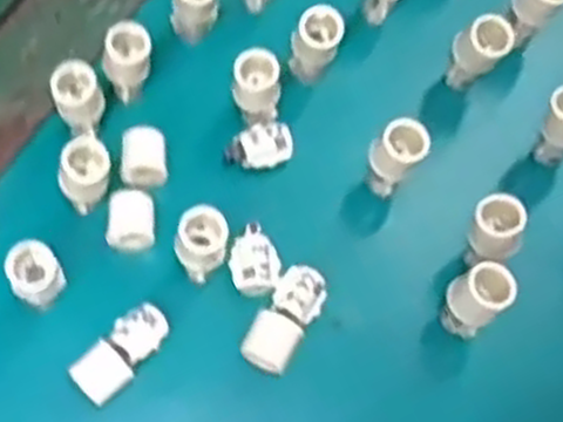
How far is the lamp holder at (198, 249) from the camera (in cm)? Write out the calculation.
Opposite edges: (201, 204), (201, 284)
Physical size: about 3.2 cm
Size in the image = 284 - 204 = 80 px
Focal length: about 940 px
Depth = focal length * physical size / size in the image = 940 * 3.2 / 80 = 37.6 cm
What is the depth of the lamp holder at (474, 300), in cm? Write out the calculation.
Opposite edges: (442, 325), (510, 269)
Physical size: about 3.5 cm
Size in the image = sqrt((510 - 442)^2 + (325 - 269)^2) = 88 px
Depth = focal length * physical size / size in the image = 940 * 3.5 / 88 = 37.4 cm
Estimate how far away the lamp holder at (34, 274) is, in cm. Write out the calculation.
Opposite edges: (35, 239), (36, 309)
Physical size: about 2.8 cm
Size in the image = sqrt((36 - 35)^2 + (309 - 239)^2) = 70 px
Depth = focal length * physical size / size in the image = 940 * 2.8 / 70 = 37.6 cm
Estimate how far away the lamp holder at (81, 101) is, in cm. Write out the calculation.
Opposite edges: (77, 59), (77, 134)
Physical size: about 3.3 cm
Size in the image = 134 - 59 = 75 px
Depth = focal length * physical size / size in the image = 940 * 3.3 / 75 = 41.4 cm
